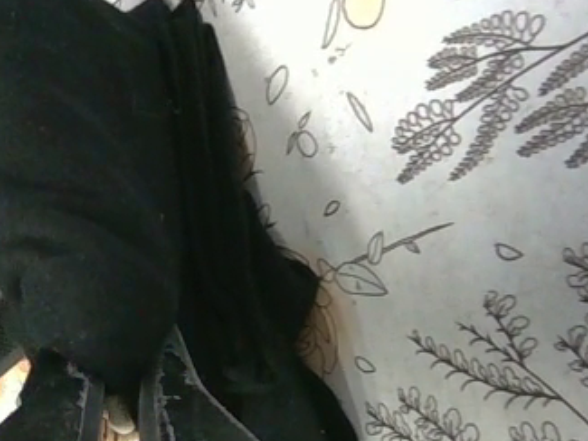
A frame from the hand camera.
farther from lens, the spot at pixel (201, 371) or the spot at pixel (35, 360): the spot at pixel (201, 371)
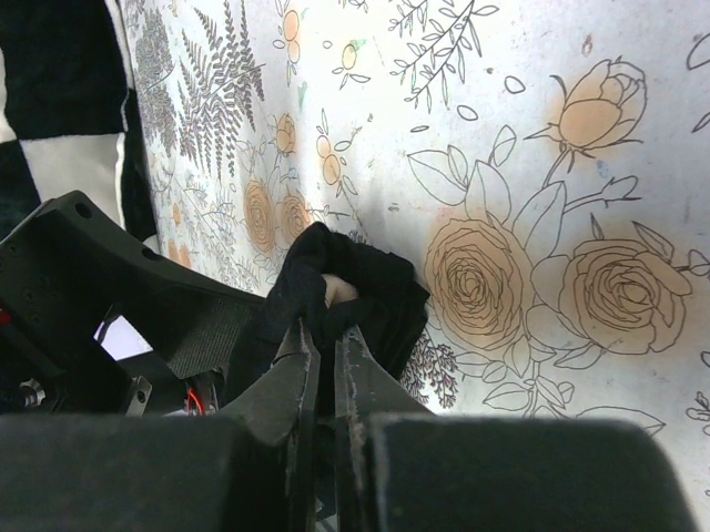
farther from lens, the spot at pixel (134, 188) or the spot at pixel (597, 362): the spot at pixel (134, 188)
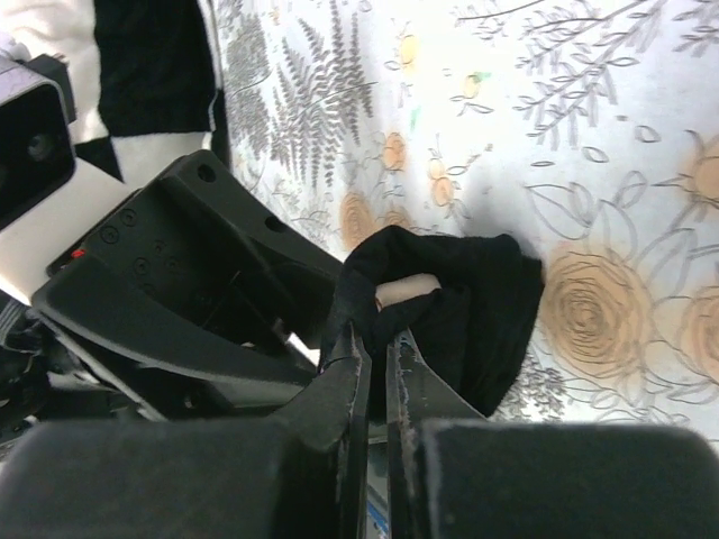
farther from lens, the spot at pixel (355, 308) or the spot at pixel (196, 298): the spot at pixel (196, 298)
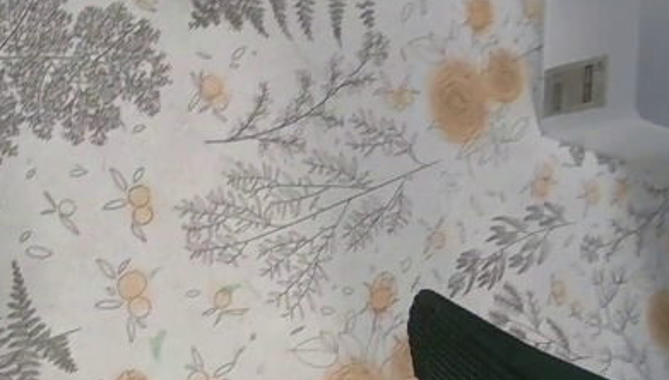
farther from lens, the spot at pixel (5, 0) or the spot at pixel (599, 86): the spot at pixel (599, 86)
